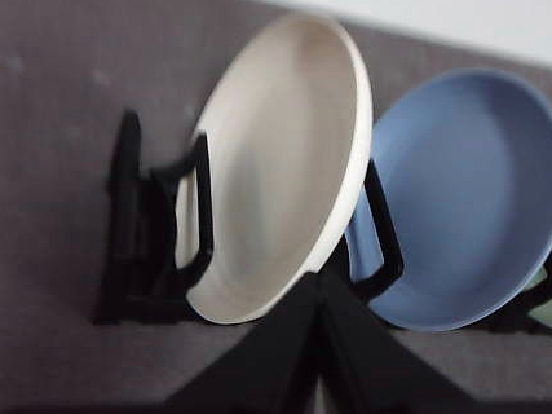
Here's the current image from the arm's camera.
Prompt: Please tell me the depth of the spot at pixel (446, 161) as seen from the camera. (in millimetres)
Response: 459 millimetres

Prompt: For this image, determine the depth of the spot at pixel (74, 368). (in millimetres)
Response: 376 millimetres

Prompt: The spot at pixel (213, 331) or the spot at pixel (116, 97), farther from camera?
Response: the spot at pixel (116, 97)

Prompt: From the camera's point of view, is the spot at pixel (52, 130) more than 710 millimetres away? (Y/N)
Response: N

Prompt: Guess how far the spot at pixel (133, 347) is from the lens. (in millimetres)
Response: 395 millimetres

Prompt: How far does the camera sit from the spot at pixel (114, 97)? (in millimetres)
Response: 531 millimetres

